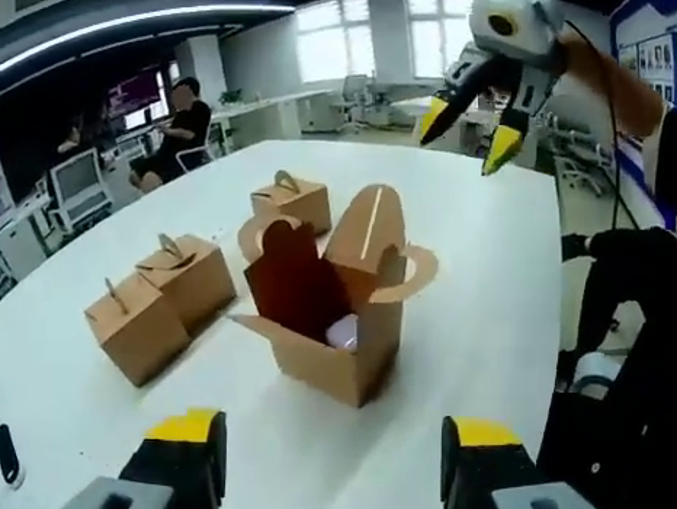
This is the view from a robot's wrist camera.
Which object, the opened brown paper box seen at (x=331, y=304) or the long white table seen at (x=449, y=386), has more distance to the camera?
the opened brown paper box
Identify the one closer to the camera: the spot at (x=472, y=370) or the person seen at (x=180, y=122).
the spot at (x=472, y=370)
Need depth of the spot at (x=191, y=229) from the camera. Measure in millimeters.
approximately 616 millimeters
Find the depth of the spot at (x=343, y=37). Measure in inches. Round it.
approximately 161 inches
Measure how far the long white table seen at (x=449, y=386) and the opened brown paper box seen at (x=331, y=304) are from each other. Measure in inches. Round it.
approximately 6 inches
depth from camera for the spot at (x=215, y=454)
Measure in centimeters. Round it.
approximately 8 centimeters
